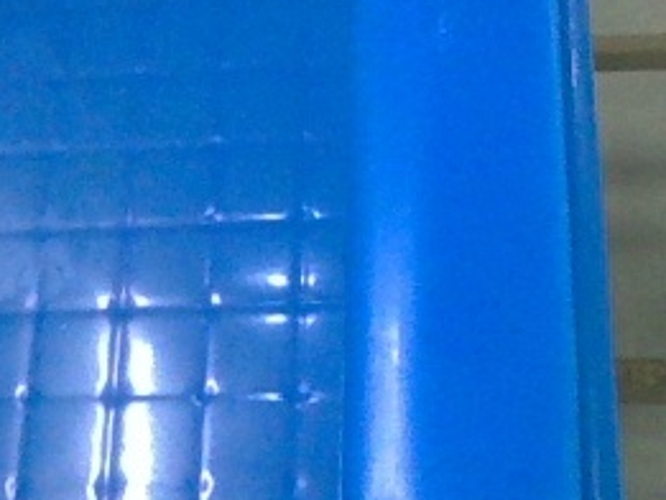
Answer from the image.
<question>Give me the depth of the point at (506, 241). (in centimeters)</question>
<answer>The camera is 7.1 centimeters from the point at (506, 241).</answer>
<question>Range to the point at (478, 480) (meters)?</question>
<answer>That's 0.067 meters.</answer>
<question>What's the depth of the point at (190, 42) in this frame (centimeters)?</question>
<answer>The point at (190, 42) sits about 26.8 centimeters away.</answer>
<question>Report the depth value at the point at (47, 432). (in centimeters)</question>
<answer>It's roughly 23.3 centimeters from the lens.</answer>
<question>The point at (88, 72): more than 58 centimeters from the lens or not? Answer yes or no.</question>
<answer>no</answer>
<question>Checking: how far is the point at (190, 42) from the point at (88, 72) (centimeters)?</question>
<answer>It's about 2.8 centimeters.</answer>
